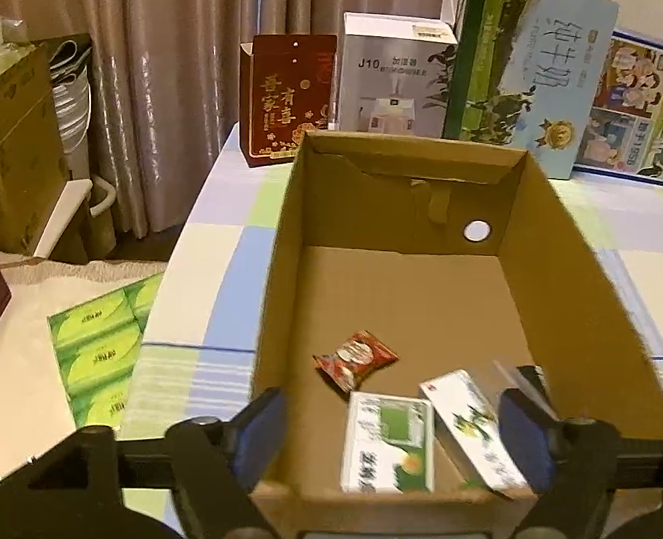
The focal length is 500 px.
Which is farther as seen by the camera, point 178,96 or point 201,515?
point 178,96

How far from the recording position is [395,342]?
16.47 inches

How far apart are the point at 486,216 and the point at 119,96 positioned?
136.8cm

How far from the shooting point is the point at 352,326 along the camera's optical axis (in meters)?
0.430

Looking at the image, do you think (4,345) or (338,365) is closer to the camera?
(338,365)

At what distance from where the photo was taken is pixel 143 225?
174.4cm

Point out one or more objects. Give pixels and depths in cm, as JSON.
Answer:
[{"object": "red snack packet", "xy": [355, 357], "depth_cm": 37.9}, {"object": "white humidifier box", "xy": [395, 78], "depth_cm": 56.8}, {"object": "green-and-white carton", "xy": [388, 443], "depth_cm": 30.5}, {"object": "open cardboard box", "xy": [576, 280], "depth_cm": 33.2}, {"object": "red gift box", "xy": [292, 98], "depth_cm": 59.4}, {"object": "tilted white carton", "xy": [471, 430], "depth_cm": 31.8}]

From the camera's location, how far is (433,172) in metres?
0.449

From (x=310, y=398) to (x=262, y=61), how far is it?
1.297ft

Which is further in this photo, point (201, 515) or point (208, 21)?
point (208, 21)

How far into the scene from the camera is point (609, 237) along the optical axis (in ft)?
1.833

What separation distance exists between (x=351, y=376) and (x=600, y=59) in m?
0.511

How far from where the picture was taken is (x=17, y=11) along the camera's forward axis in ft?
4.290

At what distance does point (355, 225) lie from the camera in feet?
1.622

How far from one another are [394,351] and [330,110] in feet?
1.132

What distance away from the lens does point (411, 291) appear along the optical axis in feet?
1.535

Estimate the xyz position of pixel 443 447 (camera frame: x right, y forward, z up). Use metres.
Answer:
(0.075, 0.325, -0.124)

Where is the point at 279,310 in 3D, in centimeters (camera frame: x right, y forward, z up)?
(-3.4, 32.4, -2.6)
